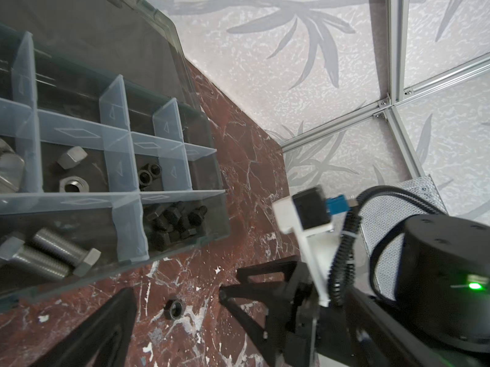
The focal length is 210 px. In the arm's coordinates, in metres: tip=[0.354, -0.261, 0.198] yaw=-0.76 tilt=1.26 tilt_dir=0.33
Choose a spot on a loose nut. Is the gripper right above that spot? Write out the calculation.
Loose nut: pixel (174, 309)
Spot straight below the gripper: (68, 310)
Offset right in the image ≈ 0.115 m
Offset up in the image ≈ 0.002 m
Image right, in the arm's axes = (cos(yaw), sin(yaw)) = (cos(-0.76), sin(-0.76)) = (0.725, -0.689)
Image up, in the arm's axes = (-sin(yaw), cos(yaw)) = (0.689, 0.725)
Move = offset right · image right + offset up · image up = 0.115 · (0.725, -0.689) + 0.002 · (0.689, 0.725) = (0.085, -0.078) m
Target = tip + move = (0.354, -0.261) + (0.085, -0.078) = (0.439, -0.339) m
Length of the move = √(0.085² + (-0.078)²) = 0.115 m
Lined up (within 0.02 m)? 0.115 ≥ 0.02, so no
